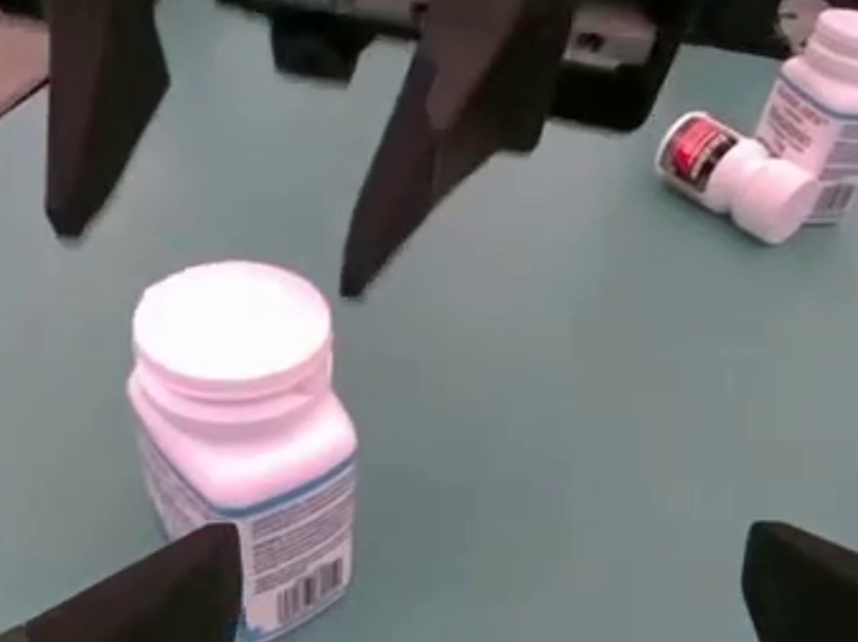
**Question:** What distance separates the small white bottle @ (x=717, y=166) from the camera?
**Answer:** approx. 36.3 centimeters

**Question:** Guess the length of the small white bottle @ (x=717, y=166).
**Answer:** approx. 7.2 centimeters

